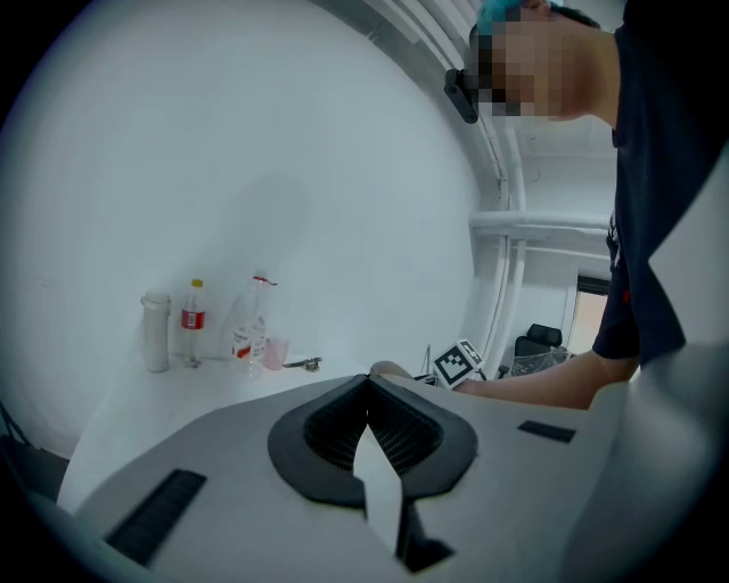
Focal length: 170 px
- Which is nearer to the camera, would you say: the spot at x=432, y=213 or the spot at x=422, y=356?
- the spot at x=432, y=213
- Tell me the distance from the viewpoint to the spot at x=426, y=202.
- about 102.3 cm
- Depth estimate for the spot at x=381, y=189, please.
- about 76.3 cm
- what is the distance from camera to the spot at x=488, y=280 minus the distance to the spot at x=411, y=256
- about 77.8 cm
- distance camera the spot at x=433, y=232
- about 112.3 cm
